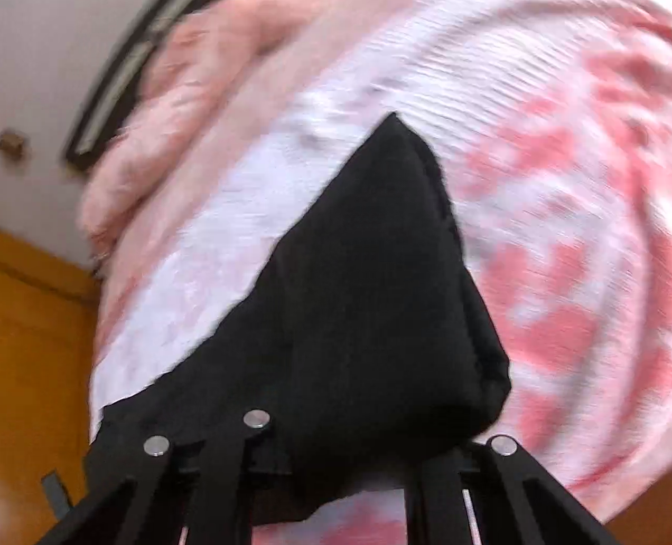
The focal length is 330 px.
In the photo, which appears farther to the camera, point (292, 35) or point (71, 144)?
point (71, 144)

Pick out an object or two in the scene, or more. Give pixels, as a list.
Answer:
- pink patterned blanket (618, 195)

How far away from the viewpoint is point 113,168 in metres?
0.978

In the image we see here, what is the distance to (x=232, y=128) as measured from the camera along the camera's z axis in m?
0.649

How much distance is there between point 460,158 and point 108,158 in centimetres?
139.2

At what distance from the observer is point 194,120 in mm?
821

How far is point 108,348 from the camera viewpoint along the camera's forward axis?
0.747 metres

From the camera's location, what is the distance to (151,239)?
2.528 feet

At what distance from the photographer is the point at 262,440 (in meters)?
0.078

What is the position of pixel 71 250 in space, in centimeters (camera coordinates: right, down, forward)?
(-217.9, -20.5, 203.6)

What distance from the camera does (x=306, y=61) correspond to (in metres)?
0.542

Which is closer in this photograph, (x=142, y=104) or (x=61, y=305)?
(x=142, y=104)

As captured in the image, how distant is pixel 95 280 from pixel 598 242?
296.5 centimetres

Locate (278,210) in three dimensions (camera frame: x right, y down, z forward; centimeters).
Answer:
(-6.6, -7.1, 36.8)

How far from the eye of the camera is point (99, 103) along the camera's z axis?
1387 mm

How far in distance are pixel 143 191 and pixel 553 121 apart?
1201 mm

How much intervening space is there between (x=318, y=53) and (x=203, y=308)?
0.505 m

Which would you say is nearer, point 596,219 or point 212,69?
point 596,219
